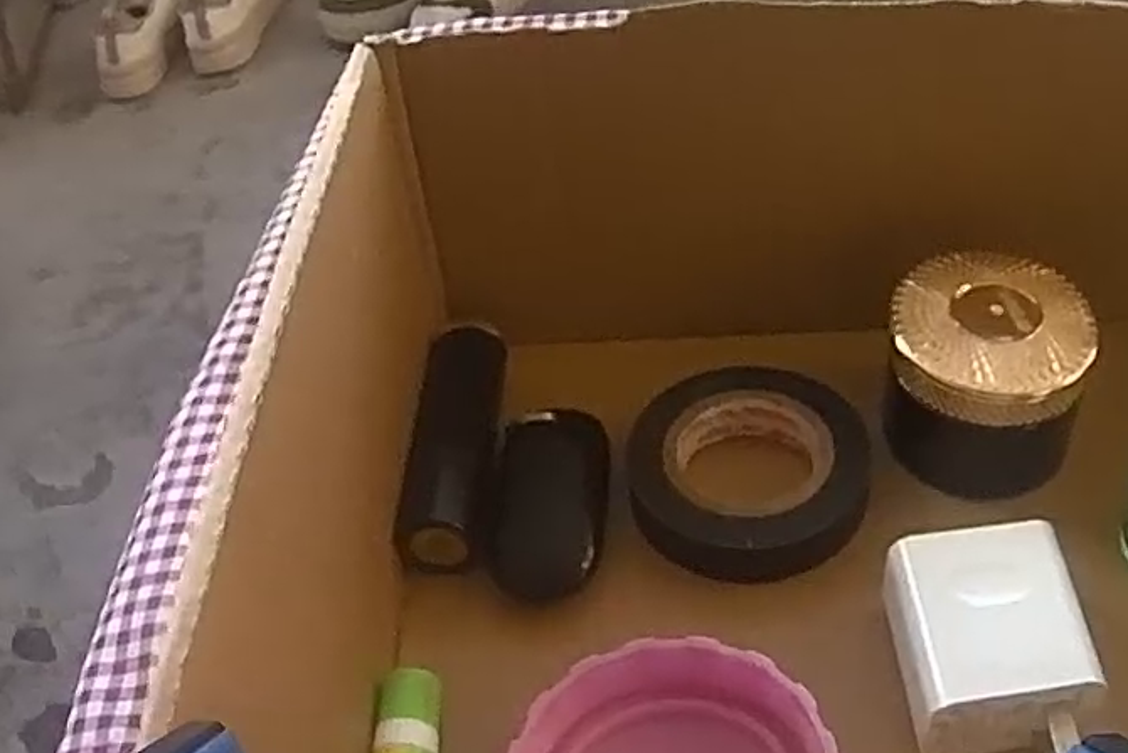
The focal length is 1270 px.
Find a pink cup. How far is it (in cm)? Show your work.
Position in the image: (677, 720)
Edges: (524, 716), (819, 709)
Apparent size = √((819 − 524)² + (716 − 709)²) = 295 px
Actual size ≈ 6.2 cm
Distance from the camera = focal length × actual size ÷ apparent size = 1270 × 6.2 ÷ 295 = 26.7 cm
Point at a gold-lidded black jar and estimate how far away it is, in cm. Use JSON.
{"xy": [989, 374], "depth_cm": 29.8}
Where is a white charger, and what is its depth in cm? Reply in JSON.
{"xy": [989, 632], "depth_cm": 26.8}
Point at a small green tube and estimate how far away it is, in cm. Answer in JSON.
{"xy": [408, 725], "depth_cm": 27.5}
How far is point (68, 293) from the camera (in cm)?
113.6
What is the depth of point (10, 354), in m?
1.079
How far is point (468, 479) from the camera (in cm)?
32.1
